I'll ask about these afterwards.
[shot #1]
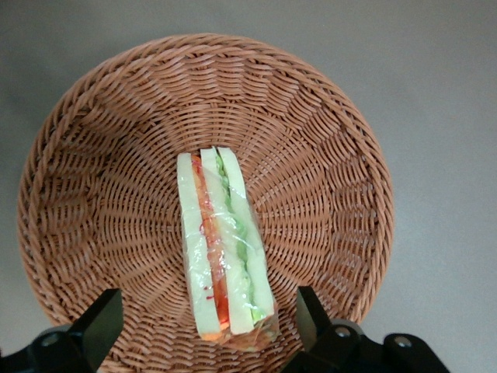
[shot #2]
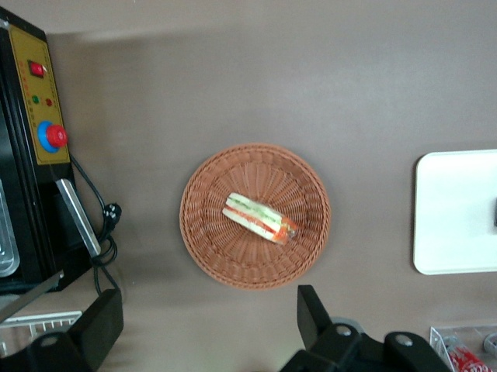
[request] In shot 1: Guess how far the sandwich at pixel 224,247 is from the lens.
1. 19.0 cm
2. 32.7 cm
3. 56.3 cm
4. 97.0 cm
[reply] 1.
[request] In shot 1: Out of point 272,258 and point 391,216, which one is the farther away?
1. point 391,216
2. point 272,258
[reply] 2.
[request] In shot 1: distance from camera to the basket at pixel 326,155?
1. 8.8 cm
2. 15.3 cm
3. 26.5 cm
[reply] 3.
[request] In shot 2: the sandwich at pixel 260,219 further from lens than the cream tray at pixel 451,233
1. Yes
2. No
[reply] 2.
